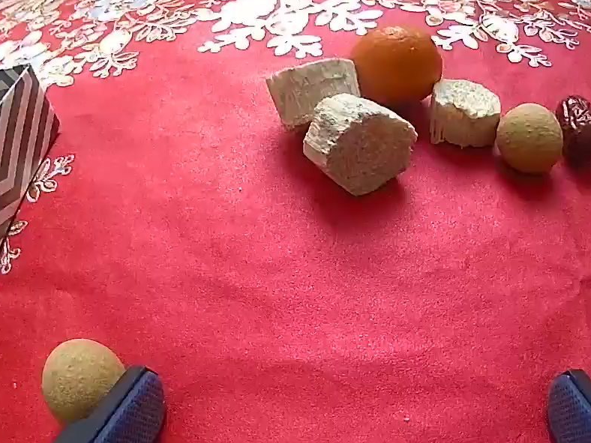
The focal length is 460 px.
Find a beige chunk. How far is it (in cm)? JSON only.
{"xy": [360, 143], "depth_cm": 13.3}
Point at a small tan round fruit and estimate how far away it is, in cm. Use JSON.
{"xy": [81, 373], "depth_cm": 9.4}
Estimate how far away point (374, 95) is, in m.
0.16
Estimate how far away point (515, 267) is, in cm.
13.3
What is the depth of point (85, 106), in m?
0.18
